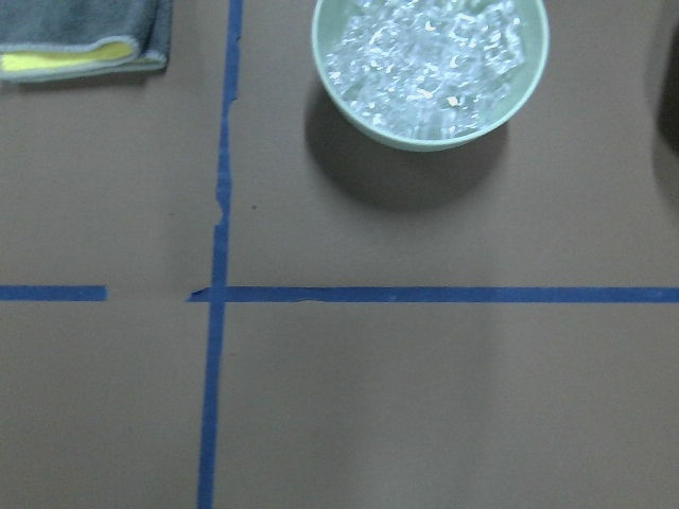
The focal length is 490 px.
The real-world distance between point [349, 210] and point [68, 197] is approximately seven inches.
The photo places point [68, 197] at a depth of thirteen inches.
Point [325, 327] sits twelve inches from the camera.
The camera sees point [324, 164] at a depth of thirteen inches.
